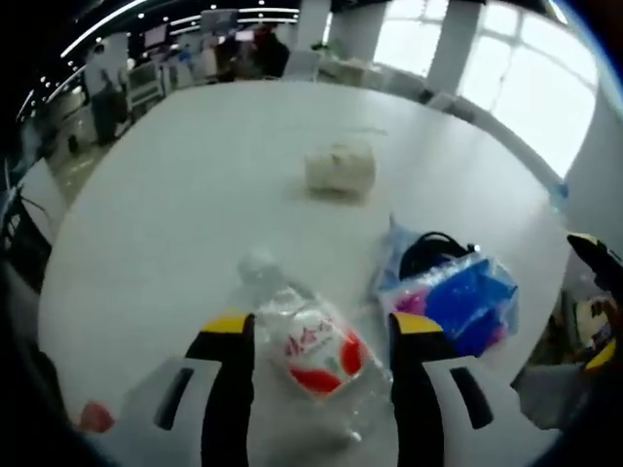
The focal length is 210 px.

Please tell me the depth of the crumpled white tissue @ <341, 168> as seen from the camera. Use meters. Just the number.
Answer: 0.236
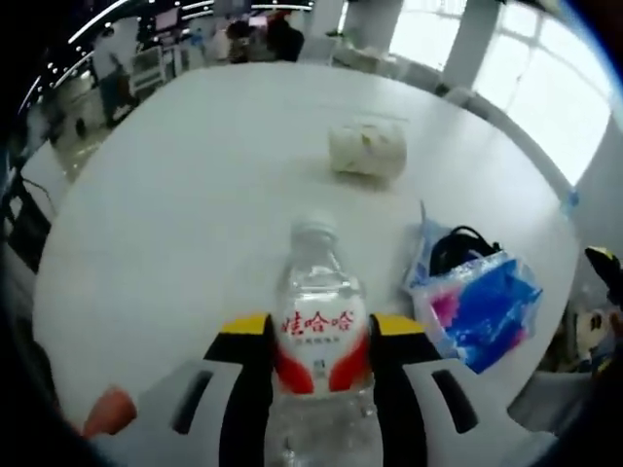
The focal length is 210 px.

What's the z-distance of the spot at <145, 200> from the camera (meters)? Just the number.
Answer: 0.174
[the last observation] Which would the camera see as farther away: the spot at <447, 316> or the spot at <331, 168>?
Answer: spot at <331, 168>
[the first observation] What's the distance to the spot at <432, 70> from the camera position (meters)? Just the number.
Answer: 2.009
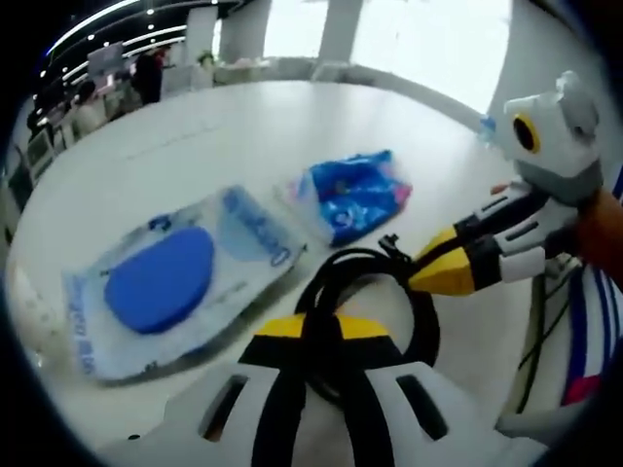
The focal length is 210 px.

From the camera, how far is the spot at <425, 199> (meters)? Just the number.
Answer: 0.252
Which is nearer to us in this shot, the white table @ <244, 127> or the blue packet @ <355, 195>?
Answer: blue packet
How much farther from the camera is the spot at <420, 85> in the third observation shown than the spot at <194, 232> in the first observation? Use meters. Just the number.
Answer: 1.407
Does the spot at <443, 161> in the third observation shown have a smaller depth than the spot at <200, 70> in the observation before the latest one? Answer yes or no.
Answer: yes
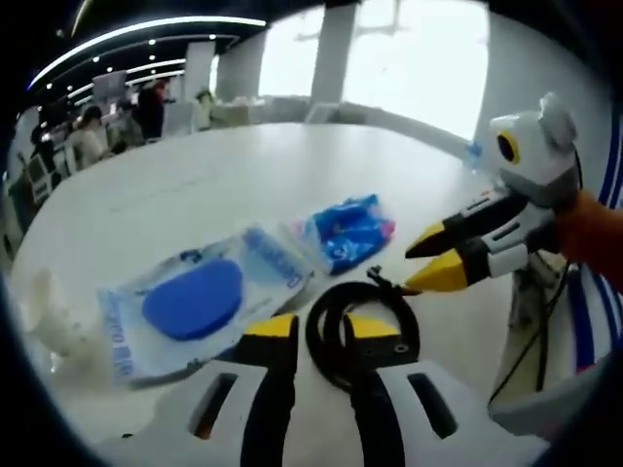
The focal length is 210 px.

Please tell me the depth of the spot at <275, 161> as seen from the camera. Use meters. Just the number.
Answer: 0.497
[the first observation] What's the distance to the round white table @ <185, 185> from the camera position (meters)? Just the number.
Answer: 0.245
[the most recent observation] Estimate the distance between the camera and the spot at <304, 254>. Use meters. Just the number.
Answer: 0.243
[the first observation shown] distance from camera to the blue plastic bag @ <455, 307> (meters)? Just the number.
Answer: 0.141
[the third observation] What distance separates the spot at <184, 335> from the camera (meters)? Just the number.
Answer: 0.094
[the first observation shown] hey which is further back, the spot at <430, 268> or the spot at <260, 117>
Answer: spot at <260, 117>
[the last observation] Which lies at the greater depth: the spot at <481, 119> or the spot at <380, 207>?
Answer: spot at <481, 119>
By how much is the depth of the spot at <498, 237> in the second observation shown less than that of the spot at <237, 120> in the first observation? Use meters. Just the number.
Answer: 0.164
